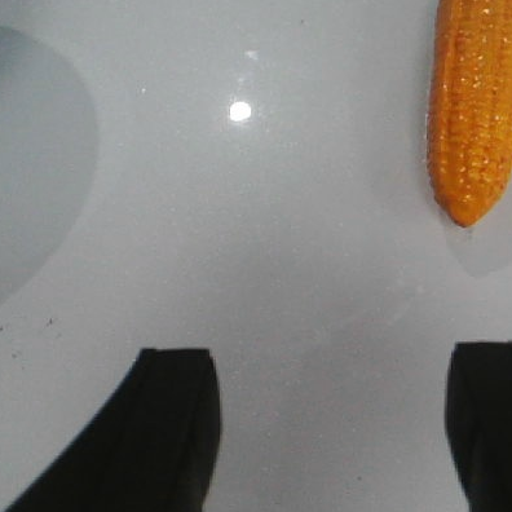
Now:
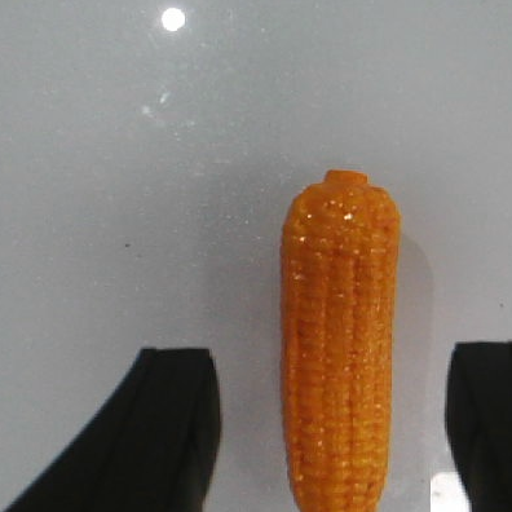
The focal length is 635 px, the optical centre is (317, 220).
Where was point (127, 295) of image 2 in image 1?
[300, 53]
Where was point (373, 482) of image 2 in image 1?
[504, 159]
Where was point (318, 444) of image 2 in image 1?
[463, 118]
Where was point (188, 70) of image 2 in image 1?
out of view
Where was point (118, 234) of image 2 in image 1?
[298, 12]
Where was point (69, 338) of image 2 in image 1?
[249, 78]
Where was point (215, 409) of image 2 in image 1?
on the gripper
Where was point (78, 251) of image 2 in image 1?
[265, 21]
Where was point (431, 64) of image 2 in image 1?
out of view
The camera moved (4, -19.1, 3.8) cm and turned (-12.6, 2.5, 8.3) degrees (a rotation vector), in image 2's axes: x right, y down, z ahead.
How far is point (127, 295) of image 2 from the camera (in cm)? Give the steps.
In image 1: (300, 53)
Lens distortion: small
With the camera's turn undone = (300, 53) rotated by (12.6, -2.5, -8.3) degrees = (233, -102)
Parallax in y = -102 - 295 = -397 px
Pixels from centre = -102 - 220 = -322 px
Depth = (focal length · move down - pixels from centre · move ahead) / parallax = (635 · (-19.1) - (-322) · 3.8) / (-397) = (-12128.5 - (-1223.6)) / (-397) = -10904.9 / (-397) = 27.5 cm
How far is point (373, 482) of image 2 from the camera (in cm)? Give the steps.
In image 1: (504, 159)
Lens distortion: small
With the camera's turn undone = (504, 159) rotated by (12.6, -2.5, -8.3) degrees = (462, -11)
Parallax in y = -11 - 482 = -493 px
Pixels from centre = -11 - 220 = -231 px
Depth = (focal length · move down - pixels from centre · move ahead) / parallax = (635 · (-19.1) - (-231) · 3.8) / (-493) = (-12128.5 - (-877.8)) / (-493) = -11250.7 / (-493) = 22.8 cm
